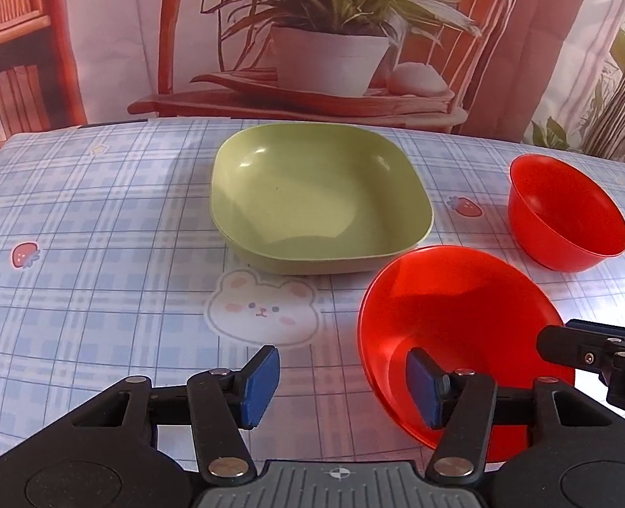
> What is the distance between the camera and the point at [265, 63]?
Roughly 15.2 inches from the viewpoint.
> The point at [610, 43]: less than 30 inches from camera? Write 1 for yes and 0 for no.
1
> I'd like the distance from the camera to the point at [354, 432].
Its depth is about 6.7 inches.
